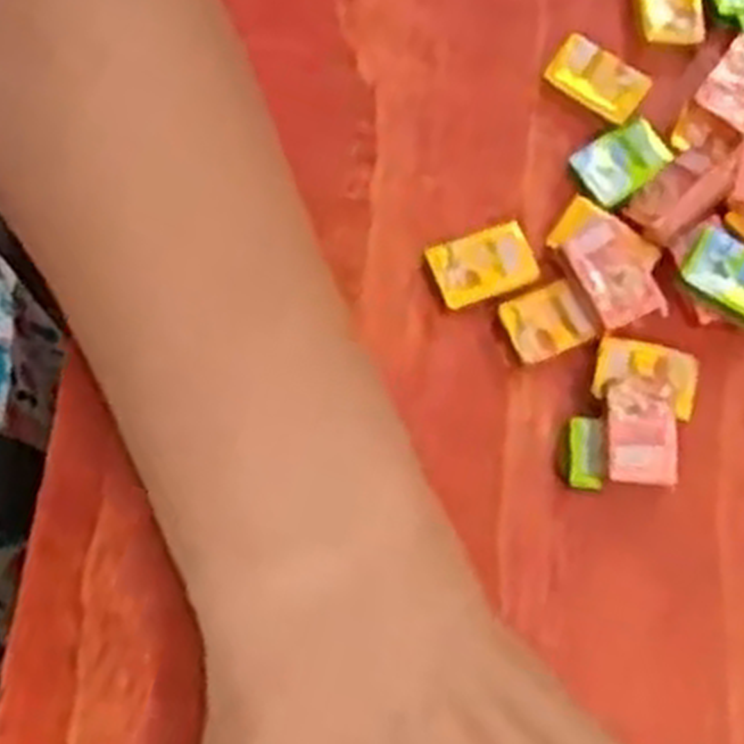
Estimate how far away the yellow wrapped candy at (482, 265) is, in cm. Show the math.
Opposite edges: (433, 282), (532, 249)
Actual size ≈ 2.6 cm
Apparent size = √((532 − 433)² + (282 − 249)²) = 104 px
Focal length ≈ 1270 px
Depth = focal length × actual size / apparent size = 1270 × 2.6 / 104 = 31.8 cm
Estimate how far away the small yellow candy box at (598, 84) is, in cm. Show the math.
Opposite edges: (554, 52), (639, 106)
Actual size ≈ 2.7 cm
Apparent size = √((639 − 554)² + (106 − 52)²) = 101 px
Depth = focal length × actual size / apparent size = 1270 × 2.7 / 101 = 34.0 cm
